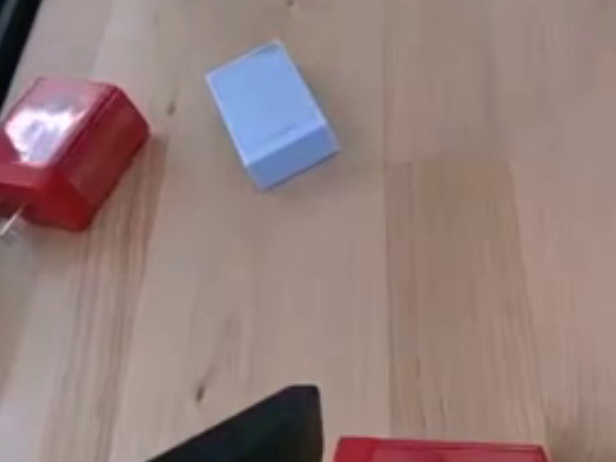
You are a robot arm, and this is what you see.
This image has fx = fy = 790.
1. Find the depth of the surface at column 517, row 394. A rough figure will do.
23 cm, roughly.
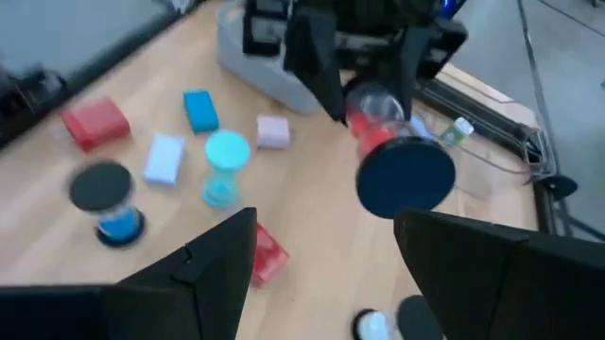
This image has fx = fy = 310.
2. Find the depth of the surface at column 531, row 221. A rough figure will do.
53 cm, roughly.
